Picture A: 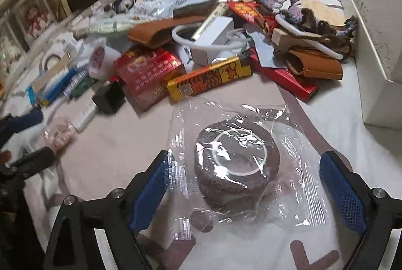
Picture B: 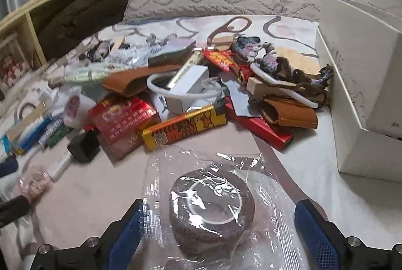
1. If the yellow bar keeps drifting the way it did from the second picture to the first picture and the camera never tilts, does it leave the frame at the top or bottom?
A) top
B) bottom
A)
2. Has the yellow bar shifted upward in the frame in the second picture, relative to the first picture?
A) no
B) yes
A)
